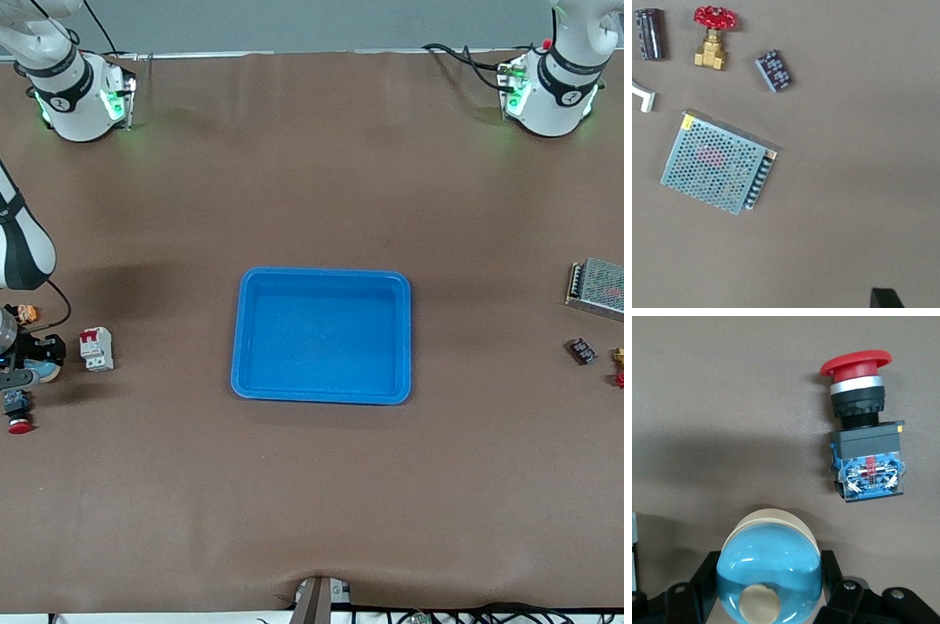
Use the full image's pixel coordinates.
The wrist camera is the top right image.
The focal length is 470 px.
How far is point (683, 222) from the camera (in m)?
0.66
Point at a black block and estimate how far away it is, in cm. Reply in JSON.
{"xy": [774, 70], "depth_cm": 57.2}
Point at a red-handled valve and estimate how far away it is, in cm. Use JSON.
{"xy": [714, 36], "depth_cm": 57.1}
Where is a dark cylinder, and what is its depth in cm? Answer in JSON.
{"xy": [649, 34], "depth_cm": 57.4}
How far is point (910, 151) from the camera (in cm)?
60.8
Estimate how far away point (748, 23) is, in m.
0.59
